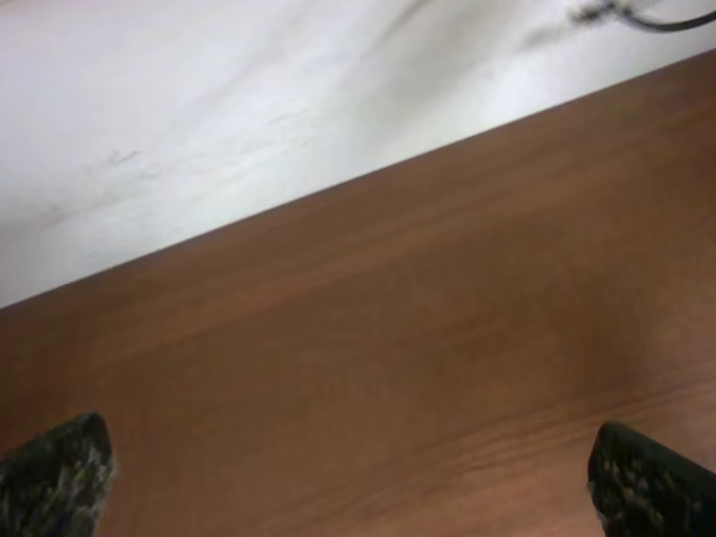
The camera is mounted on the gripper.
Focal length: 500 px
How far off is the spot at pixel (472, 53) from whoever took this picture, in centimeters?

59.9 centimeters.

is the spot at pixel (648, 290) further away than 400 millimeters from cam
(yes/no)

Yes.

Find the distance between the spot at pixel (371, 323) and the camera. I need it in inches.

23.9 inches.

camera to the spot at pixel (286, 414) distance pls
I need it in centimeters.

57.2 centimeters.

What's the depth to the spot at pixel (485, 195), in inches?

26.2 inches.

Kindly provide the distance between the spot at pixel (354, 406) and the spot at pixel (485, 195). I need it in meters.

0.323 meters.

